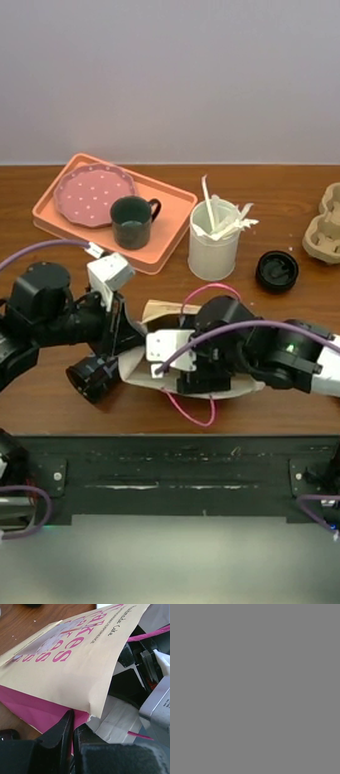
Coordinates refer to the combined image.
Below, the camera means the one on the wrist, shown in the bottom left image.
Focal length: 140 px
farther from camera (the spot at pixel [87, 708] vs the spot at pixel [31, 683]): The spot at pixel [31, 683]
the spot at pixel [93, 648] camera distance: 5.1 inches
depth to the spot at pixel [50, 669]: 5.7 inches
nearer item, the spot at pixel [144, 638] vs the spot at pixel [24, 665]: The spot at pixel [144, 638]
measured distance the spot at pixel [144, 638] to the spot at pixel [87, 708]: 3.6 inches
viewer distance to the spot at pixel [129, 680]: 8.6 inches
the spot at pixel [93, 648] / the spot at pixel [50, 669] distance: 2.0 inches
